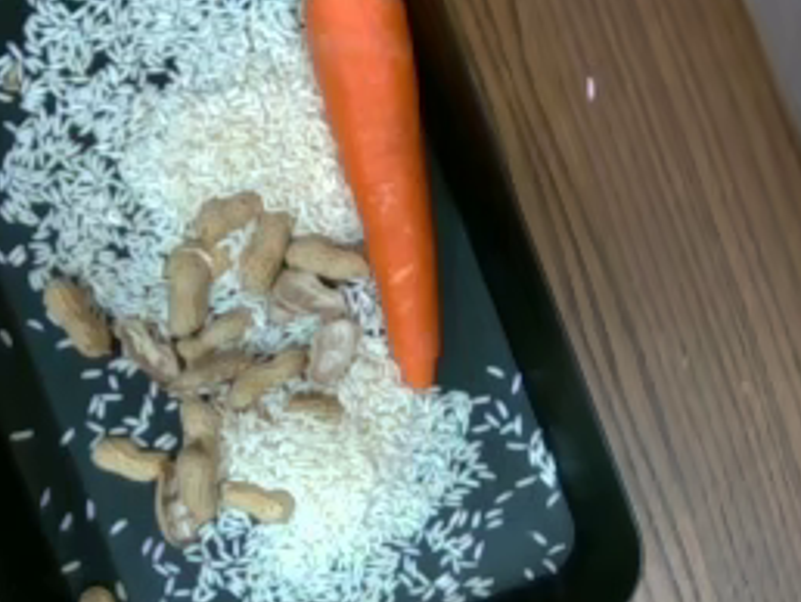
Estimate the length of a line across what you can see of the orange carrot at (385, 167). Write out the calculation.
Physical span ≈ 2.3 cm
Endpoints: (346, 175), (422, 161)
Apparent span = sqrt((422 - 346)^2 + (175 - 161)^2) = 77 px
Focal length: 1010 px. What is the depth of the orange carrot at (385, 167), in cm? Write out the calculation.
Depth = focal length * physical span / apparent span = 1010 * 2.3 / 77 = 30.2 cm
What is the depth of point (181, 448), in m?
0.33
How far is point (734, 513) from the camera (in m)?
0.34
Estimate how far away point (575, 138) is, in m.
0.33
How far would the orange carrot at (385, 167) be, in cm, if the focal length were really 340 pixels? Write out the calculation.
Depth = focal length * physical span / apparent span = 340 * 2.3 / 77 = 10.2 cm
